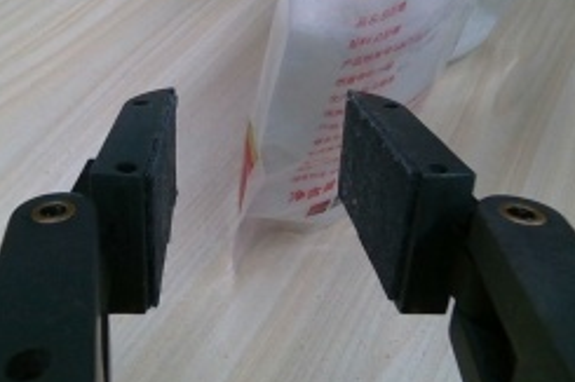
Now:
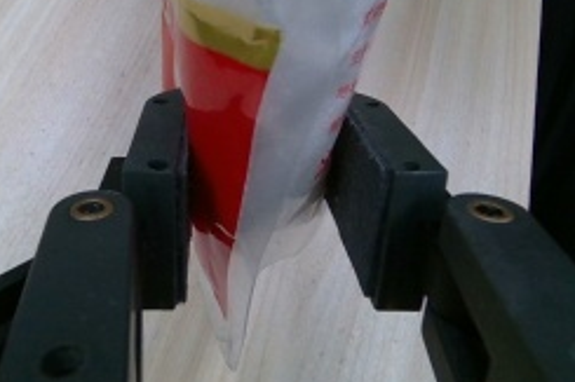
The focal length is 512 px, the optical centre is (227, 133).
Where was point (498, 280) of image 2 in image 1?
on the gripper
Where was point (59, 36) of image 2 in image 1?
[203, 96]
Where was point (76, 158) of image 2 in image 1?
[198, 196]
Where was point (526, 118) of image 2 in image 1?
out of view
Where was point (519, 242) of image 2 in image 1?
on the gripper
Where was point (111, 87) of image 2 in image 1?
[238, 147]
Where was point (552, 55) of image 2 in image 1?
out of view
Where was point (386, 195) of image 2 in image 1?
on the gripper
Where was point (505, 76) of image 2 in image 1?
out of view
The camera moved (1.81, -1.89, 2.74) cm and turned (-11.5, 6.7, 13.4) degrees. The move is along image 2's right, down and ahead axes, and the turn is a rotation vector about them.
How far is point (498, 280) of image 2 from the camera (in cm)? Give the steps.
Same point in image 1: it moves with the camera, so can't triangulate
Estimated depth ≈ 5.9 cm
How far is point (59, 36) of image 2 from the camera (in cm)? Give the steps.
Same point in image 1: (203, 96)
Lens distortion: small
Corrected for the turn = (203, 96) rotated by (11.5, -6.7, -13.4) degrees = (120, 4)
Shift in x = 120 − 59 = 61 px
Pixels from centre = 120 − 227 = -107 px
Depth = (focal length × move right − pixels from centre × move ahead) / shift = (512 × 1.81 − (-107) × 2.74) / 61 = (926.72 − (-293.18)) / 61 = 1219.9 / 61 = 20.0 cm
